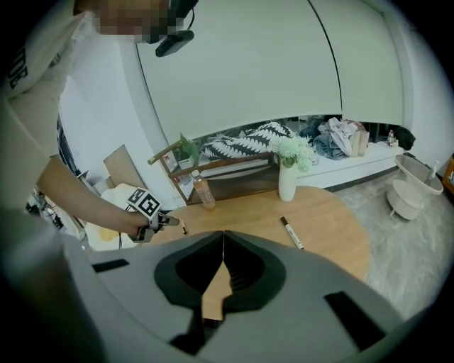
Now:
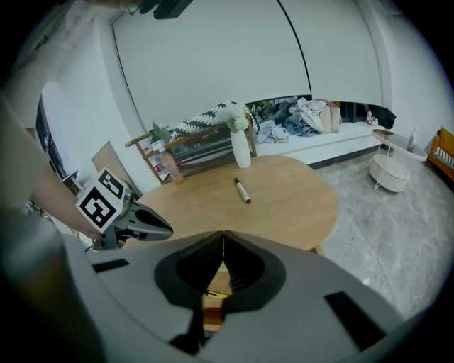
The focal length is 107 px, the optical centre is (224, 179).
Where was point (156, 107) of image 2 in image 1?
[179, 112]
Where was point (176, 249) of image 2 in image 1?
on the gripper
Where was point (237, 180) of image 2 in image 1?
[284, 220]
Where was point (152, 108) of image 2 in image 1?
[174, 113]
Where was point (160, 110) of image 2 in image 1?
[183, 116]
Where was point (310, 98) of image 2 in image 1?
[340, 118]
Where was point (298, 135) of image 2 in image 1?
[327, 156]
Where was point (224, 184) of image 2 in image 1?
[269, 222]
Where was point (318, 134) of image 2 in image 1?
[346, 157]
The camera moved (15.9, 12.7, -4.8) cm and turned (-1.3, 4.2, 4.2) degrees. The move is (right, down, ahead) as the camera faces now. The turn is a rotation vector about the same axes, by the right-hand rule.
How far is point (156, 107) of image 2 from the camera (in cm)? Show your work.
Match in image 1: (179, 112)
Lens distortion: too large to triangulate
Estimated depth: about 83.6 cm
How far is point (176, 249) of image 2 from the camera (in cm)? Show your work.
Match in image 1: it moves with the camera, so can't triangulate
Estimated depth: about 6.0 cm
